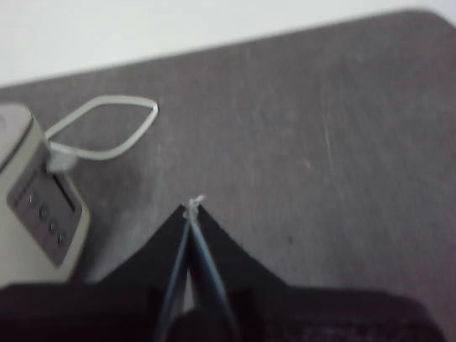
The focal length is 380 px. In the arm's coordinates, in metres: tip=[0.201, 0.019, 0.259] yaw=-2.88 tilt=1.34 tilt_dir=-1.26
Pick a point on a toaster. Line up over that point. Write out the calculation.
Toaster: at (5, 221)
Spot straight below the gripper: below the image
Error right in the image ≈ -0.179 m
Error up in the image ≈ 0.123 m
Image right, in the arm's axes = (cos(yaw), sin(yaw)) = (cos(-2.88), sin(-2.88)) = (-0.966, -0.259)
Image up, in the arm's axes = (-sin(yaw), cos(yaw)) = (0.259, -0.966)
Move = error right * image right + error up * image up = -0.179 * (-0.966, -0.259) + 0.123 * (0.259, -0.966) = (0.205, -0.072) m
Goal = tip + move = (0.201, 0.019) + (0.205, -0.072) = (0.406, -0.053) m
Length of the move = sqrt(0.205^2 + (-0.072)^2) = 0.217 m
Lined up to begin with (within 0.02 m)? 0.217 >= 0.02, so no
